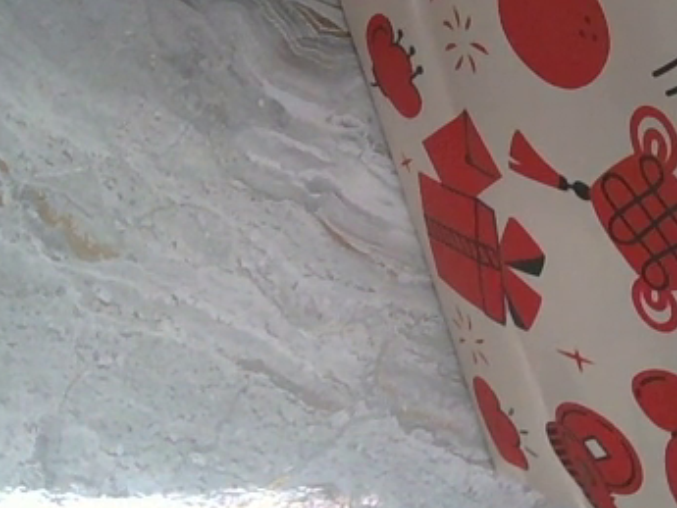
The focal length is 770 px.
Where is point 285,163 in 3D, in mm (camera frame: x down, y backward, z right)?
(-33, -281, -19)

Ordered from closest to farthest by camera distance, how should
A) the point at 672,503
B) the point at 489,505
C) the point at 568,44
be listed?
the point at 568,44, the point at 672,503, the point at 489,505

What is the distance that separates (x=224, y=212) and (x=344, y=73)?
0.230ft

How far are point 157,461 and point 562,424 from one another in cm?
13.8

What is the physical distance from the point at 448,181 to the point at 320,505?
13.2 cm

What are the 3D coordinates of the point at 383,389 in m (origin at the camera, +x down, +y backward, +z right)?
(0.053, -0.308, 0.018)

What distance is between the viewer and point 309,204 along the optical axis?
287mm

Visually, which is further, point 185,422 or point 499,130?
point 185,422

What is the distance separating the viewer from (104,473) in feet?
0.86

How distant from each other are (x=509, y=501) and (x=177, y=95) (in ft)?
0.73

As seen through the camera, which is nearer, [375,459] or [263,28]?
[263,28]

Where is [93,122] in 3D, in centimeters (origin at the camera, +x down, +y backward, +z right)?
(-4.3, -25.0, -8.0)

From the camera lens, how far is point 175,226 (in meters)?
0.27

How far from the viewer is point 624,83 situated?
0.612 ft

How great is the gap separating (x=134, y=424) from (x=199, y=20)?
14.0cm

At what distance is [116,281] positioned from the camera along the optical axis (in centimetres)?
25.8

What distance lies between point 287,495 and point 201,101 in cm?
14.8

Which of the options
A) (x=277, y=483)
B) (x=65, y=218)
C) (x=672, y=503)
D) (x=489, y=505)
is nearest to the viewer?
(x=672, y=503)

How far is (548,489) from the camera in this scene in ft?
0.97

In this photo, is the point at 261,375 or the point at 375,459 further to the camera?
the point at 375,459

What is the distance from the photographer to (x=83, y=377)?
0.840 feet

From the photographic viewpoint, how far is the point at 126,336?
261 millimetres

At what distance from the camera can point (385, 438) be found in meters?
0.31
